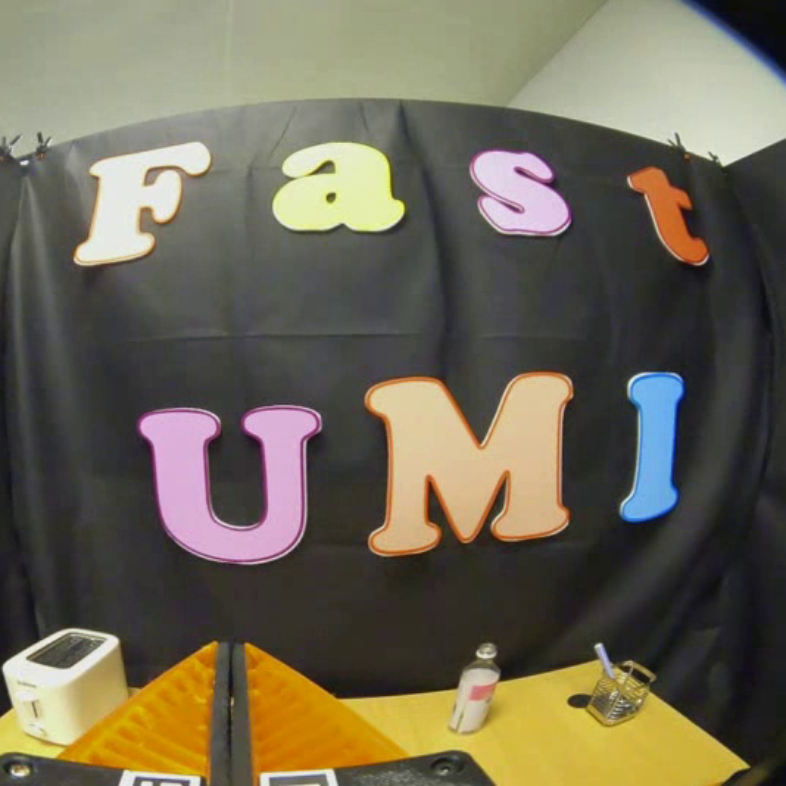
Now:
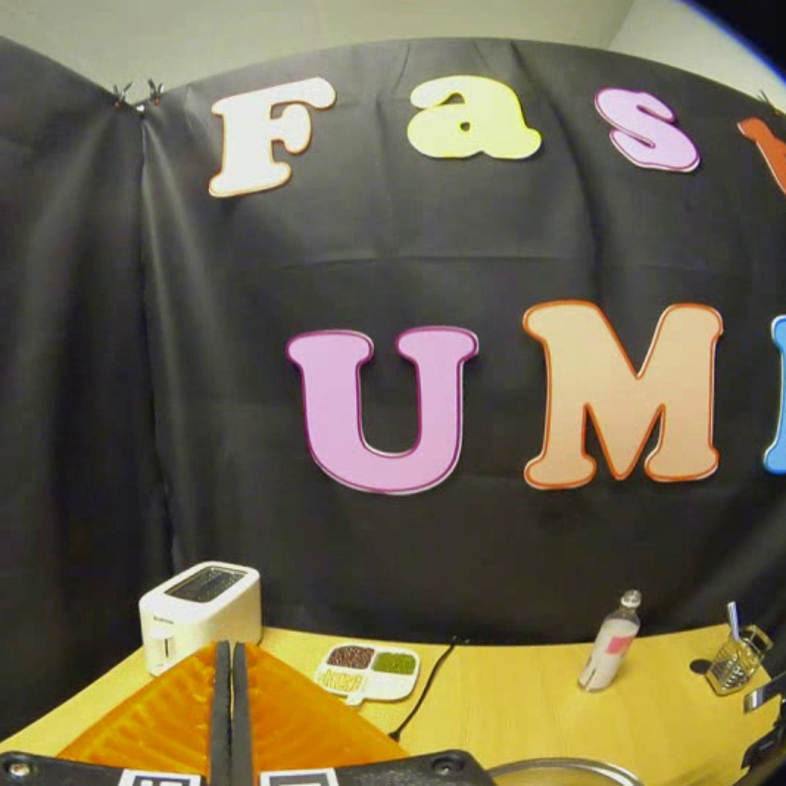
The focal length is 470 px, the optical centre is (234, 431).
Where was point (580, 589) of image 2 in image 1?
[440, 640]
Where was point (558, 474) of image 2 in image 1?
[402, 542]
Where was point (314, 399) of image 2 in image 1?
[164, 475]
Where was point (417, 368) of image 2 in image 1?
[262, 446]
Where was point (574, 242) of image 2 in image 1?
[424, 316]
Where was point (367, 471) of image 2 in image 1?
[217, 543]
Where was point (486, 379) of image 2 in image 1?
[331, 454]
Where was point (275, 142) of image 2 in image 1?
[144, 209]
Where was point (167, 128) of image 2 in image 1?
[45, 187]
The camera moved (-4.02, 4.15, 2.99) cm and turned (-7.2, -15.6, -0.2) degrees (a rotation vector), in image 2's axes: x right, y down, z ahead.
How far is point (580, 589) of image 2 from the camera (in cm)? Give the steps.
Match in image 1: (440, 640)
Lens distortion: too large to triangulate
Estimated depth ≈ 60.1 cm
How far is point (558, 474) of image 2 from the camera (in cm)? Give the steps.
Match in image 1: (402, 542)
Lens distortion: too large to triangulate
Estimated depth ≈ 60.1 cm
